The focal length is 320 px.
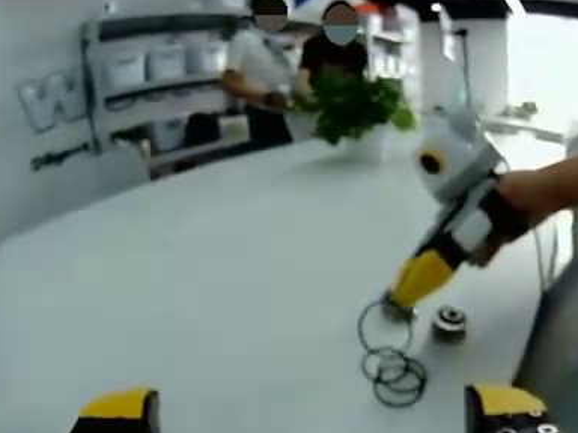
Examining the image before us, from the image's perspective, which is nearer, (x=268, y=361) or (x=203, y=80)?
(x=268, y=361)

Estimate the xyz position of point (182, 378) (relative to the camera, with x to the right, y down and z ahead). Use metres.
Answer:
(-0.104, 0.152, 0.266)

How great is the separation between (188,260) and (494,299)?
44.7cm

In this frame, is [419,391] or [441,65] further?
[441,65]

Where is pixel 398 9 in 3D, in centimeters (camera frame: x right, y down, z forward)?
(151.6, -304.6, 374.2)

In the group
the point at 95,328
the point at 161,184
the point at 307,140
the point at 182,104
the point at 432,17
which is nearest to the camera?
the point at 95,328

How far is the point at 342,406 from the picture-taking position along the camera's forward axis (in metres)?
0.222

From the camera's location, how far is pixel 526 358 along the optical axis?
0.242m

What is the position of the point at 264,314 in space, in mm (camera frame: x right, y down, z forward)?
(-29, 111, 350)

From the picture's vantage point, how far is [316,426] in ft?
0.681

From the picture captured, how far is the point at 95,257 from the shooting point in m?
0.549

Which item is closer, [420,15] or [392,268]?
[392,268]

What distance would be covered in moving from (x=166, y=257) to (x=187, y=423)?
13.44 inches

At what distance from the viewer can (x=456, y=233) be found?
0.721 feet

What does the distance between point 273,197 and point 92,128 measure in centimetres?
219.4

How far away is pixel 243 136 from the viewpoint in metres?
2.604

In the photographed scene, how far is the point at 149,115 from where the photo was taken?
2.461m

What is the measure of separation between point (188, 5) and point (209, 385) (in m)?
2.474

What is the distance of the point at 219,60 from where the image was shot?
218.6 cm

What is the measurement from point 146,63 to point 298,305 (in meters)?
2.182

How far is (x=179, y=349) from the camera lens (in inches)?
12.00

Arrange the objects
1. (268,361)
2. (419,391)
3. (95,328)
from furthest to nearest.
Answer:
(95,328) → (268,361) → (419,391)

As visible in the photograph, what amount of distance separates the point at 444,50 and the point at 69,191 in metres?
2.245
